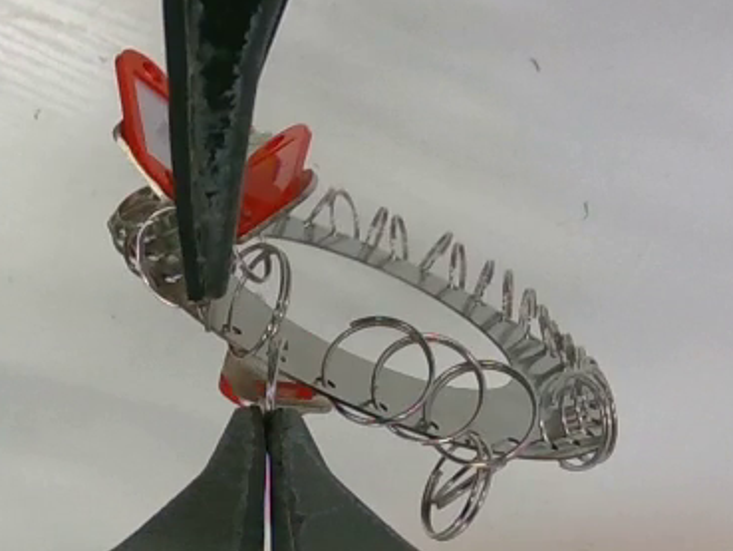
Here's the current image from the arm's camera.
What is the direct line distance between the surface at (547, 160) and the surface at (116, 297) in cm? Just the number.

22.3

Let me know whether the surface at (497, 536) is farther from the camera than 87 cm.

Nope.

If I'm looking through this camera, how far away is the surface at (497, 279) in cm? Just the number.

41.2

